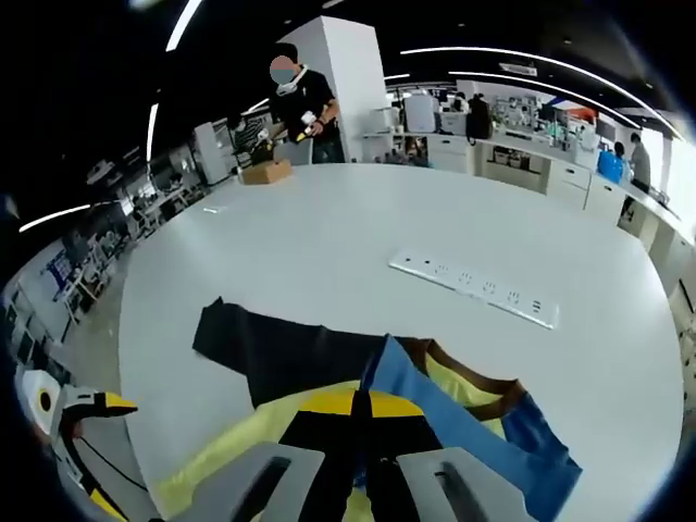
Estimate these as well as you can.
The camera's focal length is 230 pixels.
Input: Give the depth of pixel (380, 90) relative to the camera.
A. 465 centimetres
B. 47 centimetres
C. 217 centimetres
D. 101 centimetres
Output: C.
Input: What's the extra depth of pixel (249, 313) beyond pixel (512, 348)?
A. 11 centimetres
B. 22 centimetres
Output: A.
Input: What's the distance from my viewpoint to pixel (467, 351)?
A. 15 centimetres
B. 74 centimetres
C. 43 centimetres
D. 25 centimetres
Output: D.
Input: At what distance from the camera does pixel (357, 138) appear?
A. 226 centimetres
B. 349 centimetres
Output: A.
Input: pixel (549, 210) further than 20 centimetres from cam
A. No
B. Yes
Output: B.
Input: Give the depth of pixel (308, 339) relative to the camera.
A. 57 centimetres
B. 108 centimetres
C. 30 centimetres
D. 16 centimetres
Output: C.
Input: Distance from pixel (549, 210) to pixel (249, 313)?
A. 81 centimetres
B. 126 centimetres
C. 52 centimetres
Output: A.
